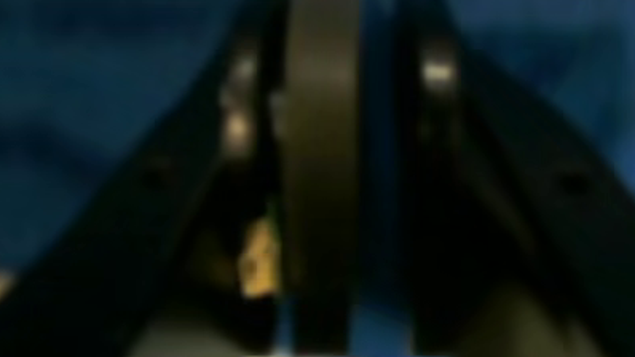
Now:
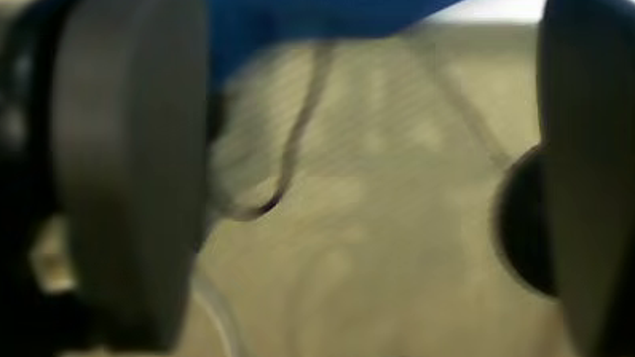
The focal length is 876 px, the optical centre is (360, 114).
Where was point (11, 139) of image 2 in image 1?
on the gripper
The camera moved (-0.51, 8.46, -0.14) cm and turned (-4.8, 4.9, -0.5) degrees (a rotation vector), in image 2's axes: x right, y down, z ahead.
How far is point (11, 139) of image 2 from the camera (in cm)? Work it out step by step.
In image 1: it moves with the camera, so can't triangulate
Estimated depth ≈ 8.2 cm
